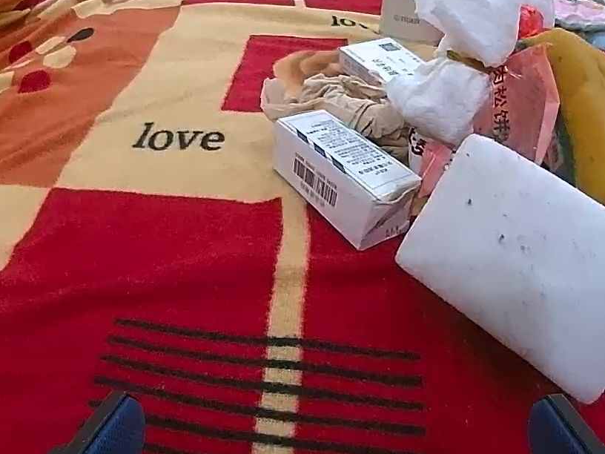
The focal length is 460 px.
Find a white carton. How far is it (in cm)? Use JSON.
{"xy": [362, 189], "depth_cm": 17.6}
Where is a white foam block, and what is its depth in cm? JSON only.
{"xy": [547, 269], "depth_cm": 13.4}
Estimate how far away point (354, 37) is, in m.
0.377
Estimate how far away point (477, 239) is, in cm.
14.6
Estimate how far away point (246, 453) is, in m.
0.126
